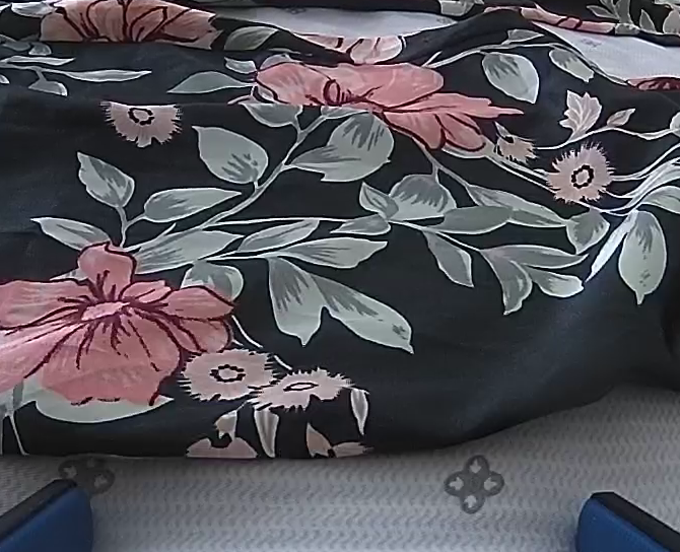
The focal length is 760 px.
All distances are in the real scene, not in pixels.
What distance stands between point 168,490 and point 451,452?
2.33 inches

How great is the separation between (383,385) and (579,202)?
11.9 centimetres

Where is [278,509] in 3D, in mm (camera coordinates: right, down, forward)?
(-12, 45, 141)

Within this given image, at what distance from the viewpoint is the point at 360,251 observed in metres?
0.21

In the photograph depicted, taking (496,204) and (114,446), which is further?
(496,204)

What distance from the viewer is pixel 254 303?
185mm

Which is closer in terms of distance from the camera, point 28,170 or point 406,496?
point 406,496

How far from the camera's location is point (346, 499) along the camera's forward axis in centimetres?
14.5

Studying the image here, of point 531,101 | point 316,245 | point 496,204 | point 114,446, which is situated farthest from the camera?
point 531,101

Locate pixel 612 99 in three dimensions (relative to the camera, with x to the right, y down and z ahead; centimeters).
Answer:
(10.2, -6.7, 26.8)

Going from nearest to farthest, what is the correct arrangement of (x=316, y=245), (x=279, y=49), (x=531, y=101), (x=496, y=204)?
(x=316, y=245) → (x=496, y=204) → (x=531, y=101) → (x=279, y=49)

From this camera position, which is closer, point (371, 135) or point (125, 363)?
point (125, 363)

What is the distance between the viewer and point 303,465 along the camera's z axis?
0.15 metres

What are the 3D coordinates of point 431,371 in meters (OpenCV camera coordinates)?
(0.021, 0.021, 0.169)

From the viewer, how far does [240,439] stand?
0.492ft

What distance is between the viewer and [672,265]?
0.19 m

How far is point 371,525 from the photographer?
141 millimetres

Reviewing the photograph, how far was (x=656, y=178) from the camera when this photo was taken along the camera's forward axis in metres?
0.23

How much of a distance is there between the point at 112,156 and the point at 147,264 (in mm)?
57

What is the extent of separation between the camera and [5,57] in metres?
0.30

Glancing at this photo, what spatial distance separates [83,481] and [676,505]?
125 mm

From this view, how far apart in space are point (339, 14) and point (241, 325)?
25.4 centimetres
